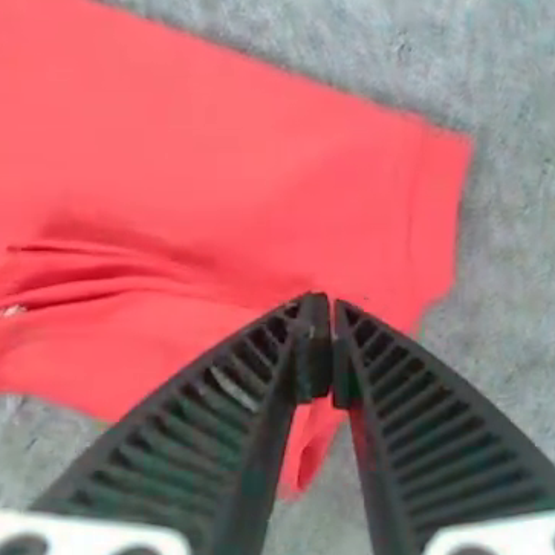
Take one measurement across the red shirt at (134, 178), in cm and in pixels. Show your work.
Actual size ≈ 13.3 cm
Edges: (53, 400), (186, 36)
Apparent size = √((186 - 53)² + (400 - 36)²) = 388 px
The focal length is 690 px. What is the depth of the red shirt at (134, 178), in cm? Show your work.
Depth = focal length · actual size / apparent size = 690 · 13.3 / 388 = 23.7 cm
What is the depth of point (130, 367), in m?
0.23
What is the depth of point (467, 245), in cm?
27.3
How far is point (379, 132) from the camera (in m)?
0.26
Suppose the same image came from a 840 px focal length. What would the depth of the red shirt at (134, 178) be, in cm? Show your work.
Depth = focal length · actual size / apparent size = 840 · 13.3 / 388 = 28.8 cm
